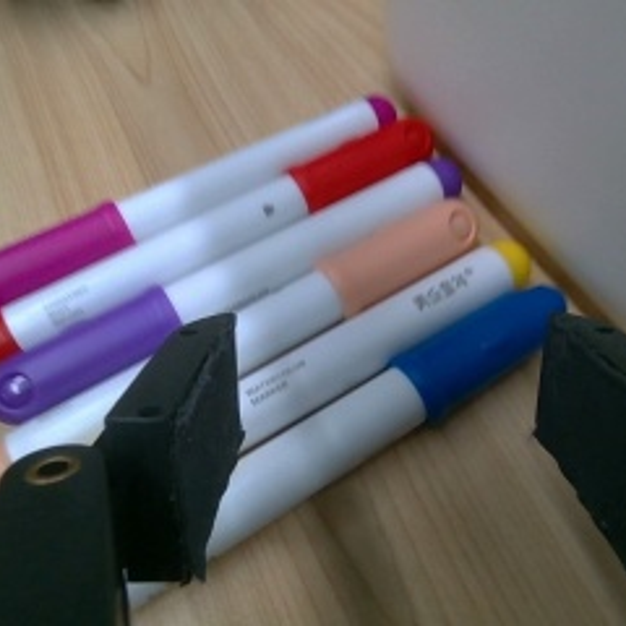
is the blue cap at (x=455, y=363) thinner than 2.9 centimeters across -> Yes
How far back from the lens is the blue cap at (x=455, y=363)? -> Depth: 0.13 meters.
